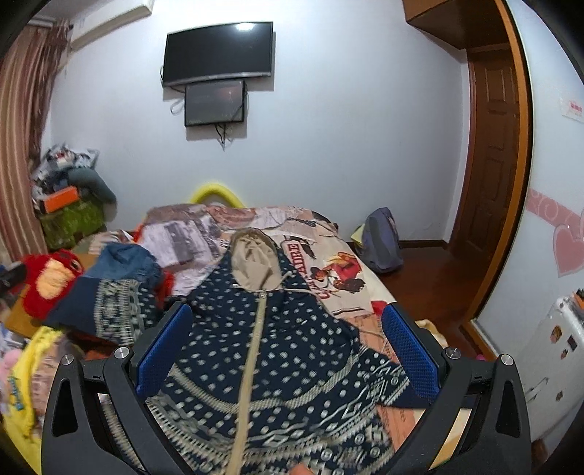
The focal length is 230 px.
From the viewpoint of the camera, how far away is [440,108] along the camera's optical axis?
51.16 inches

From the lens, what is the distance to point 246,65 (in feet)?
3.477

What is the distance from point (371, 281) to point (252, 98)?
4.221ft

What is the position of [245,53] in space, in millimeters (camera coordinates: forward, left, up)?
(1017, 246, 1164)

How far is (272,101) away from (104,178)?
1398 mm

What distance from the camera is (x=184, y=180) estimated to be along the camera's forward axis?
1417 millimetres

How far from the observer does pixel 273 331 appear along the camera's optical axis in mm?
395

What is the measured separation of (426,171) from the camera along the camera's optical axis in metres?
1.550

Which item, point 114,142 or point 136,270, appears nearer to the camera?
point 136,270

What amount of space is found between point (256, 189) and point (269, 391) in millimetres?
1379

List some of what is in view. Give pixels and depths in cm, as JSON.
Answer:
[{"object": "bed", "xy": [347, 270], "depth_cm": 64.1}, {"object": "navy hooded jacket", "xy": [277, 351], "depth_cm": 35.7}]

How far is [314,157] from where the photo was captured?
1.446 m

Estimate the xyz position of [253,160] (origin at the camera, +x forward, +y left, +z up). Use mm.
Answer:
(1418, 207, 539)

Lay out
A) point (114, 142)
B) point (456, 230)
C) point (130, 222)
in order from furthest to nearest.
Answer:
1. point (456, 230)
2. point (130, 222)
3. point (114, 142)

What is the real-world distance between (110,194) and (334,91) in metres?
1.793

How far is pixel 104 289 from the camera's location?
35.3 cm

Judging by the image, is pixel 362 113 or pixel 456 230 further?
pixel 456 230

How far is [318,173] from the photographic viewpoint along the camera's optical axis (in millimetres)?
1500
